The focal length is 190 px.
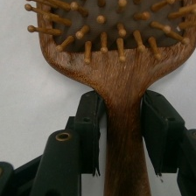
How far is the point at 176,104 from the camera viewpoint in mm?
109

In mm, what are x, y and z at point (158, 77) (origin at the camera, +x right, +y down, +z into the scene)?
(28, -10, 88)

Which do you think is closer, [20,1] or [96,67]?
[96,67]

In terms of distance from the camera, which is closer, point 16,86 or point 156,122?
point 156,122

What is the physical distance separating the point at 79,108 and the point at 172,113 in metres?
0.038

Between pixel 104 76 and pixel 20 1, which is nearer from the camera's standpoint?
pixel 104 76

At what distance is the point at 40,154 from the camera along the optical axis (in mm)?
112

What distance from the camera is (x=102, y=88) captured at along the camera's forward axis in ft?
0.287

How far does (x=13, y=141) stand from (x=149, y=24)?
9.7cm

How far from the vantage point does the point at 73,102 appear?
4.38 inches

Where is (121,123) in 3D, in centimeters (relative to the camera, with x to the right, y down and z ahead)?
(1.1, 1.2, 8.8)

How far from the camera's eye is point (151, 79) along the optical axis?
87 millimetres

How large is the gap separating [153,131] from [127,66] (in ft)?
0.101

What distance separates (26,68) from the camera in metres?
0.112

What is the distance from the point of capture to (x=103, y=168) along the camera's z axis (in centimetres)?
9.7

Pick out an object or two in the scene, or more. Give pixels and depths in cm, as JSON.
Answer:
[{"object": "wooden hairbrush", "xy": [122, 56], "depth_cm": 8.0}]

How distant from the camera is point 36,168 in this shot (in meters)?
0.067
